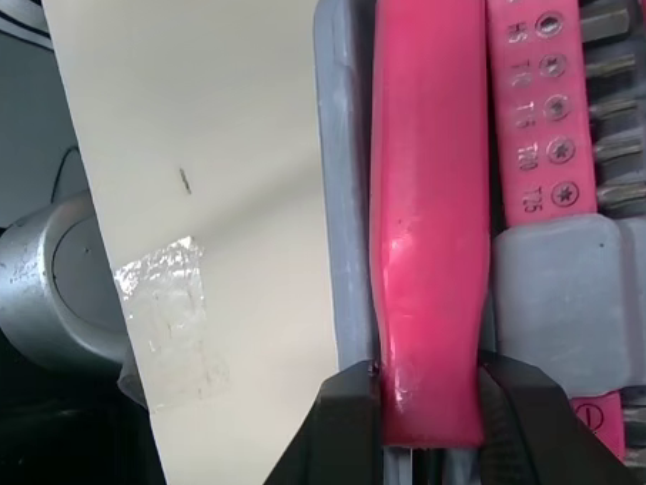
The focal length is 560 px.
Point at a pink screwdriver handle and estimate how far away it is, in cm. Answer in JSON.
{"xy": [431, 177], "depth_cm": 9.1}
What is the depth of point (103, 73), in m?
0.17
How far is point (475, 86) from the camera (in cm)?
9.3
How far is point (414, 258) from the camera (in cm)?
9.0
